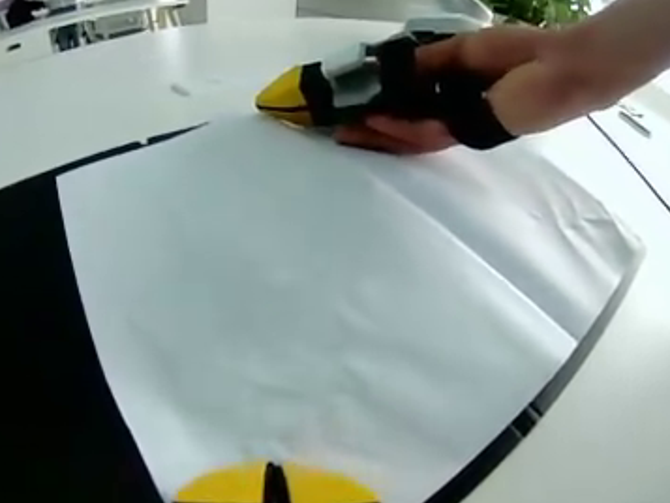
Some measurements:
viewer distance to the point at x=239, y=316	16.3 cm.
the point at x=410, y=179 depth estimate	26.1 cm.
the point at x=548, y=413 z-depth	14.6 cm.
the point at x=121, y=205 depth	21.6 cm.
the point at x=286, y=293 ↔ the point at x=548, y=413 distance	13.2 cm.
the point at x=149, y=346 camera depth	14.5 cm.
